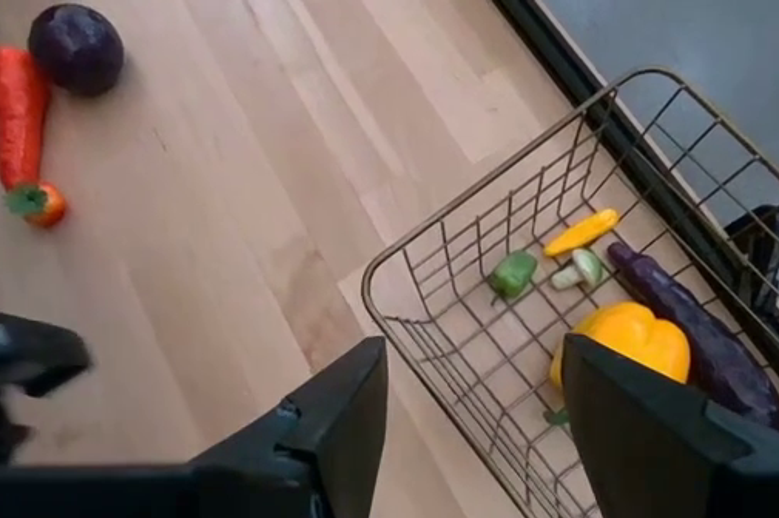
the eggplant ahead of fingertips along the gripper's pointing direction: 195 millimeters.
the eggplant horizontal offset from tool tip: Right: 170 millimeters.
